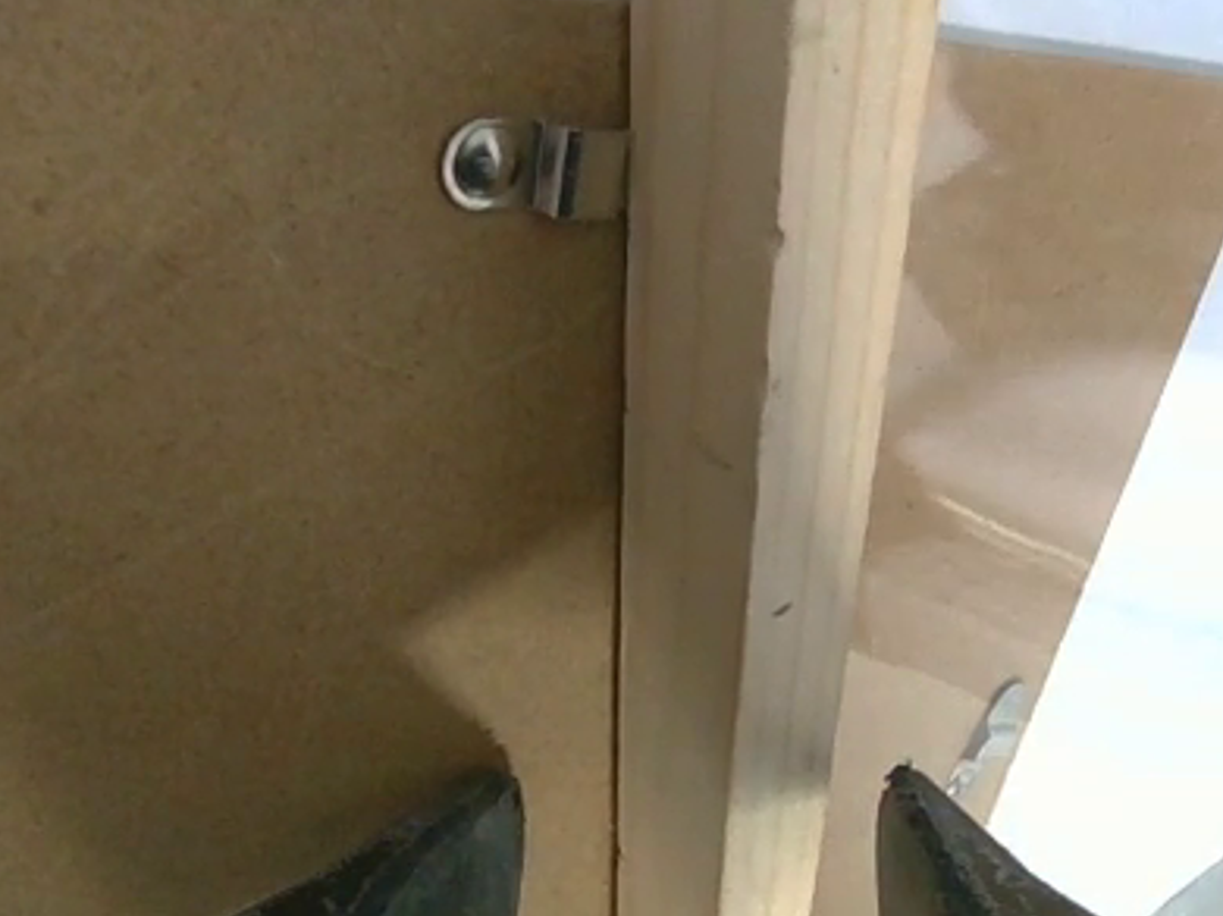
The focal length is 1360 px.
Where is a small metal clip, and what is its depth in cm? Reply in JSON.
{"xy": [518, 164], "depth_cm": 11.3}
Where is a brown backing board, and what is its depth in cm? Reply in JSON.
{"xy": [20, 431], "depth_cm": 10.0}
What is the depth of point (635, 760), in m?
0.156
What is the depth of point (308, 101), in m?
0.100
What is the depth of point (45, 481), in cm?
10.3
